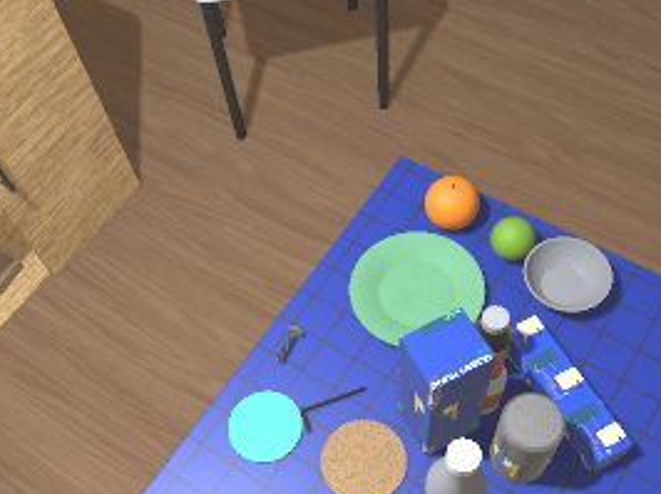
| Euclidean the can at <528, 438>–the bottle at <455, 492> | 0.12 m. |
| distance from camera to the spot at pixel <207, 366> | 1.70 m. |
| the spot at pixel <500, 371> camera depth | 0.85 m. |
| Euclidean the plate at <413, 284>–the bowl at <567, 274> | 0.20 m. |
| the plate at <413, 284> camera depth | 1.03 m. |
